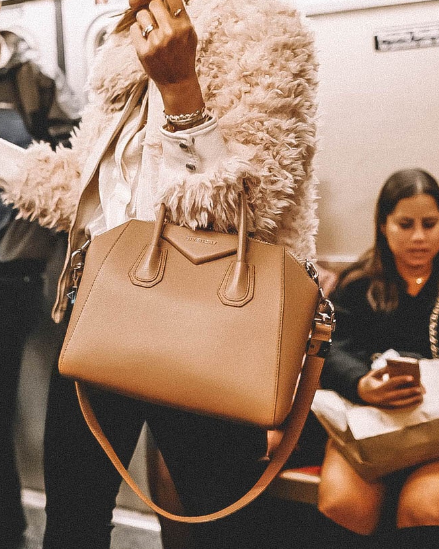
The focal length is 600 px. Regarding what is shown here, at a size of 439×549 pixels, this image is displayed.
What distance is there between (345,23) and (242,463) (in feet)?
4.50

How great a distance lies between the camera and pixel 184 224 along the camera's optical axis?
1.09m

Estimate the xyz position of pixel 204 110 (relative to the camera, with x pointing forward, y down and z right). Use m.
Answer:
(1.02, -0.28, -0.03)

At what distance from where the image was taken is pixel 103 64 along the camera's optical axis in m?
1.26

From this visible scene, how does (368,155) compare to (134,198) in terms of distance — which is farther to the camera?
(368,155)

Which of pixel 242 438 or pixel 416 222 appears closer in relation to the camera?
pixel 242 438

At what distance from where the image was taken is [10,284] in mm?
2281

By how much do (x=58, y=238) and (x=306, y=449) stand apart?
3.89 ft

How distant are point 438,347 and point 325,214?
54 centimetres

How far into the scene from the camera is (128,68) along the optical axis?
121 cm

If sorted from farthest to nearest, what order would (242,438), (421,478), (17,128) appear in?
(17,128), (421,478), (242,438)

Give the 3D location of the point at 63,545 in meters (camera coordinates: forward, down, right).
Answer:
(1.36, 0.60, -0.35)

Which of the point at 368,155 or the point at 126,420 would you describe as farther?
the point at 368,155

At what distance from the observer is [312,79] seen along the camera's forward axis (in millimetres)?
1114

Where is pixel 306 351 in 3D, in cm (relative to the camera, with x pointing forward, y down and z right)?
(106, 13, 15)

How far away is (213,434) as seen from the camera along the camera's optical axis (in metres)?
1.20

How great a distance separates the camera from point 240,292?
39.7 inches

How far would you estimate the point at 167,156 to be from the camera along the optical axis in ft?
3.46

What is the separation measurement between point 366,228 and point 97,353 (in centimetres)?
118

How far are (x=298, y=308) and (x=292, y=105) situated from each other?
0.36 m

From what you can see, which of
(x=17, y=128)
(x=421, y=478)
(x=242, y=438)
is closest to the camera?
(x=242, y=438)

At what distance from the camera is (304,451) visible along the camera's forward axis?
6.42 ft

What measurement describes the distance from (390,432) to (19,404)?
1.46m
